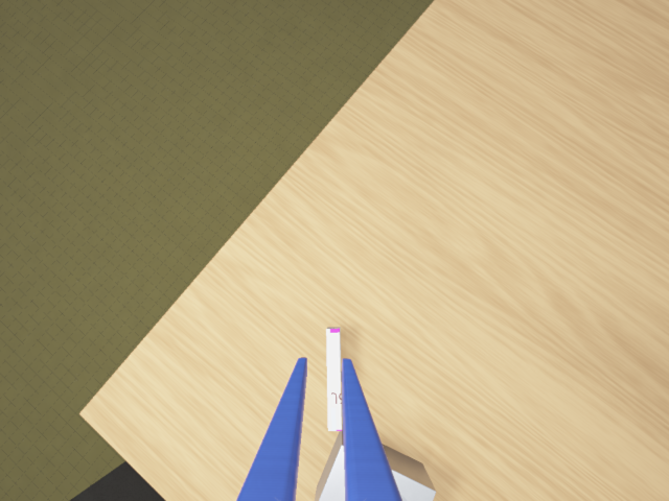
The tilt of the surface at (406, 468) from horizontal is 90°.
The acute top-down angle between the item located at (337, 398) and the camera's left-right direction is 89°.
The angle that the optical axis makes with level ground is 80°.
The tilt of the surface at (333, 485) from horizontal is 0°.
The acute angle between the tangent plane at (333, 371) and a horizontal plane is 1°.
